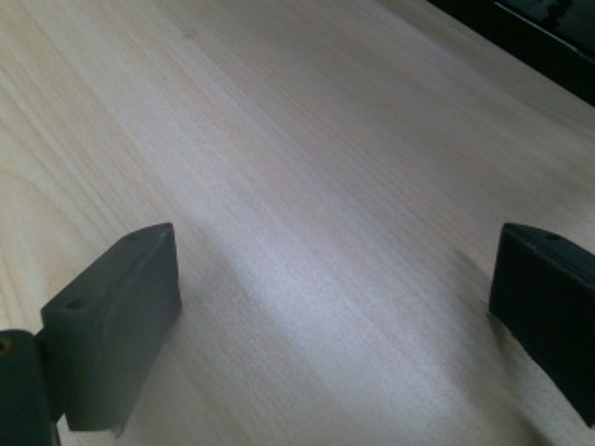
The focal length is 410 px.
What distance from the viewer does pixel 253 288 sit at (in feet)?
0.345

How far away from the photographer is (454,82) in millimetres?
140

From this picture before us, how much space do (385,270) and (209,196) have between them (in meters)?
0.055

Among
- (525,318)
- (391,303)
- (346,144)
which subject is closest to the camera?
(525,318)

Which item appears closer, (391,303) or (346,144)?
(391,303)

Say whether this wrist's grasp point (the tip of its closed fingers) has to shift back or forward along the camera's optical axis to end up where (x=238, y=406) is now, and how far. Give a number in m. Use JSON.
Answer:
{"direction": "back", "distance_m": 0.021}

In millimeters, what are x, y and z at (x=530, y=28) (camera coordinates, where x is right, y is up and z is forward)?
(80, 67, 138)

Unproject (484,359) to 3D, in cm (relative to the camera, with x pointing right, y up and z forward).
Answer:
(4.4, -3.2, 9.5)

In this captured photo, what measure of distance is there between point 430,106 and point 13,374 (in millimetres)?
129

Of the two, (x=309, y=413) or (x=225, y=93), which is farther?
(x=225, y=93)

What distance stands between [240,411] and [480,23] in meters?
0.154

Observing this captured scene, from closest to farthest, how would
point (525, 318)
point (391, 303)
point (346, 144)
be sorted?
point (525, 318), point (391, 303), point (346, 144)

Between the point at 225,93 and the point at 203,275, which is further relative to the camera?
the point at 225,93

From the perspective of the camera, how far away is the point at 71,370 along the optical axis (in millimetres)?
58

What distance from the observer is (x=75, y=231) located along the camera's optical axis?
114mm

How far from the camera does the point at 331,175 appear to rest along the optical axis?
122mm

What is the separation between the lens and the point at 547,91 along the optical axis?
13.6cm

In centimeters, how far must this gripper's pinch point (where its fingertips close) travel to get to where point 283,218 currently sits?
1.5

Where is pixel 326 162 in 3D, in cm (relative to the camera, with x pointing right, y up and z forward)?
(0.9, 1.9, 12.4)

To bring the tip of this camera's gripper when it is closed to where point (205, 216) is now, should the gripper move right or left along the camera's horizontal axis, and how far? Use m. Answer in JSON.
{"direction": "left", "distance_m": 0.036}

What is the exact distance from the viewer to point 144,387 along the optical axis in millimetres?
94

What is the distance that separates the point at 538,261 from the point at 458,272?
3.2 centimetres

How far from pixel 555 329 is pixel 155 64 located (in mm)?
146

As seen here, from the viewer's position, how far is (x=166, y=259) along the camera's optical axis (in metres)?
0.081

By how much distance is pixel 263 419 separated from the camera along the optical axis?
3.56 inches

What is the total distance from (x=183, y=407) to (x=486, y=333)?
2.91 inches

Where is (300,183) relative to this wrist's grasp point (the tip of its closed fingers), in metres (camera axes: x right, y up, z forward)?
(-0.008, 0.018, 0.008)
